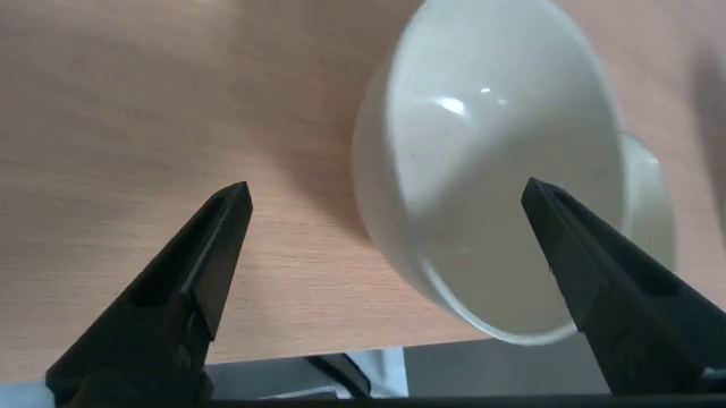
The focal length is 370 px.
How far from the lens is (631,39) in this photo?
38.1cm

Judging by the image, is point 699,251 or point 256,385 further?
point 256,385

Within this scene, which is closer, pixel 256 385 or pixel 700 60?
pixel 700 60

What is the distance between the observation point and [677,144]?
0.402m

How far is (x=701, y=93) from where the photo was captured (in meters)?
0.482

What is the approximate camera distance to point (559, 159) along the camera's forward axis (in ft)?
0.629

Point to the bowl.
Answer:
[488,204]

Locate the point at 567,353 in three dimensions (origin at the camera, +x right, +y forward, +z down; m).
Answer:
(0.311, 0.560, 0.219)

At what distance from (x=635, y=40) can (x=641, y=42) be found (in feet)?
0.043

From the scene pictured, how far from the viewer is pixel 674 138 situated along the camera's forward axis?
0.398 metres

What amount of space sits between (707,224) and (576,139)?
35.5cm

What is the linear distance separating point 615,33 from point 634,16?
71mm

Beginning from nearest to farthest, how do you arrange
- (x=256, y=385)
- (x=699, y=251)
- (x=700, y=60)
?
(x=699, y=251)
(x=700, y=60)
(x=256, y=385)

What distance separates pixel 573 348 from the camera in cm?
55.2

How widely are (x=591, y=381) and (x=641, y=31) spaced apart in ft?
1.514

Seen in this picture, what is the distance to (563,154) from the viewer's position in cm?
19.0

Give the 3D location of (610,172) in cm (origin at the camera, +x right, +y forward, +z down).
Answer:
(12.1, 18.0, -1.8)

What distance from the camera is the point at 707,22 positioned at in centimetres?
55.4
